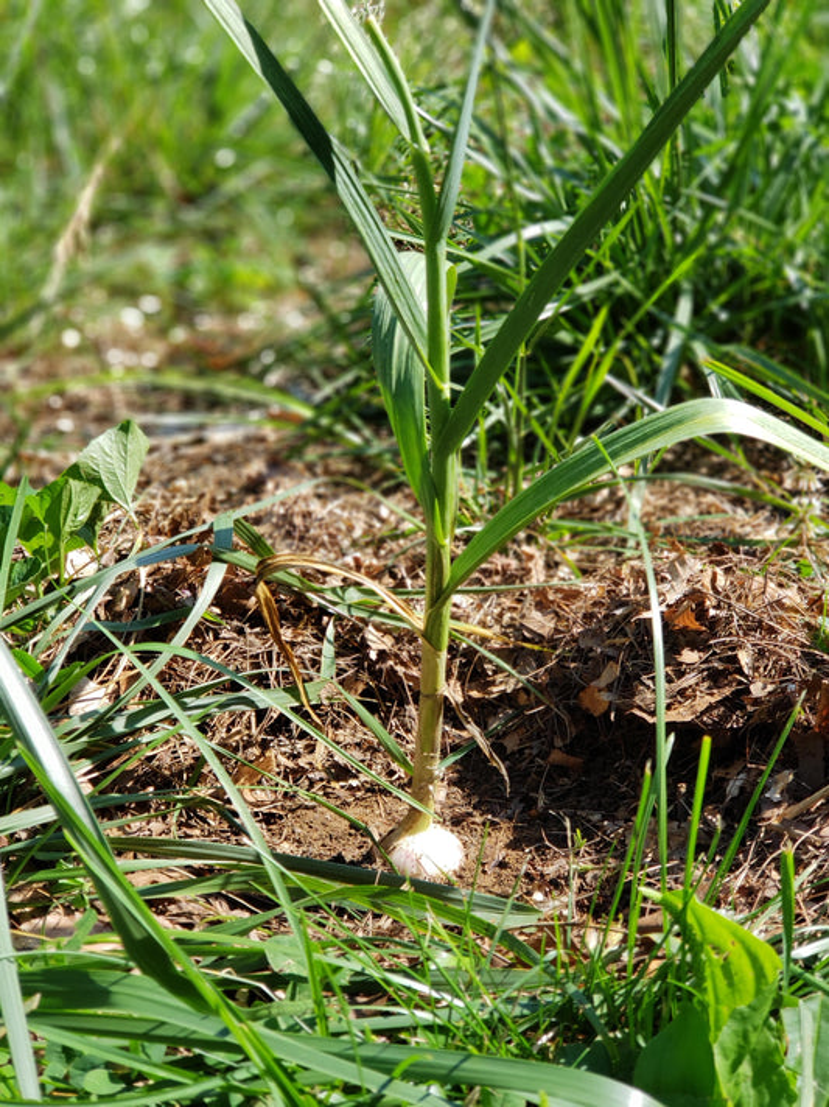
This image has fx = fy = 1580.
At what distance from the camera does the long green leaf located at column 403, row 377 appear (centimeters)? Use a full sentence.
Answer:
In camera coordinates, the long green leaf located at column 403, row 377 has a depth of 77.9 cm.
Check whether the distance from the camera to the green stem exceeds 200 cm.
Answer:
no
Calculate the distance from the green stem located at column 434, row 534 to the dry grass blade located at column 339, row 570. Answer in centimeters. Use a full sentence.
Answer:
The actual distance between the green stem located at column 434, row 534 and the dry grass blade located at column 339, row 570 is close to 5.8 cm.
Depth to the dry grass blade located at column 339, row 570, please. Answer in centimeters. Use a full sentence.
Answer:
The dry grass blade located at column 339, row 570 has a depth from the camera of 80.3 cm.
